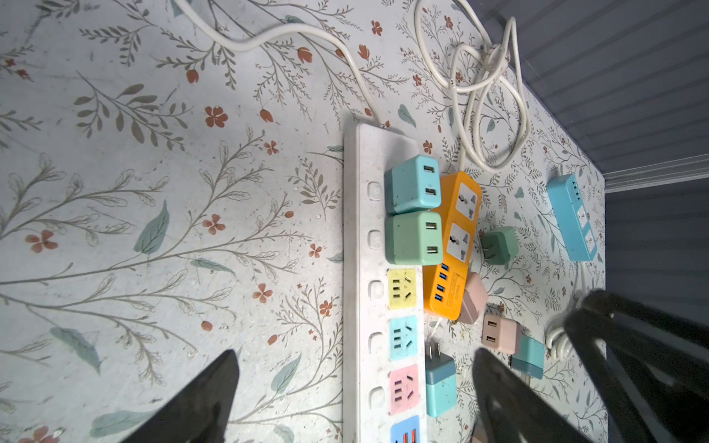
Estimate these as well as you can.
With axes x right, y up, z forward, give the vector in centimeters that goes from the camera to the orange power strip.
(12.8, 3.1, 29.5)
I need the 3D location of the pastel teal cube plug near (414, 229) in the camera's coordinate frame (x right, y up, z forward). What is it in centimeters?
(4.8, -0.7, 19.7)
